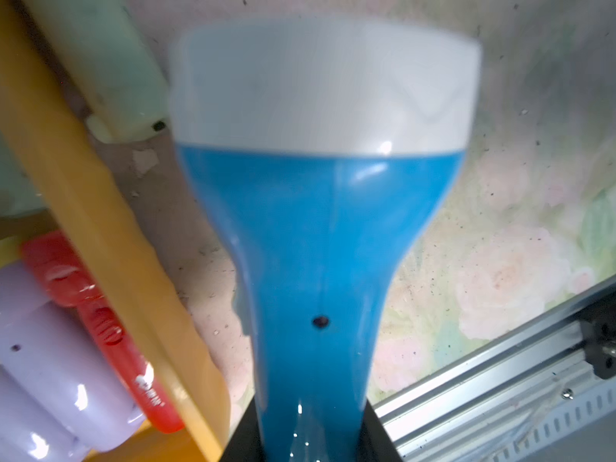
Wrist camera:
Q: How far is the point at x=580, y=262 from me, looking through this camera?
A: It's roughly 21 centimetres from the lens.
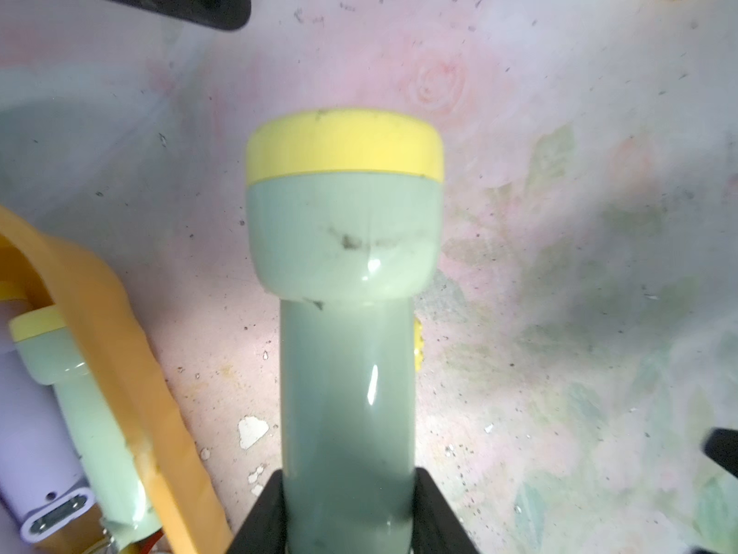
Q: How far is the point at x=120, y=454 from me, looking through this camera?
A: It's roughly 14 centimetres from the lens.
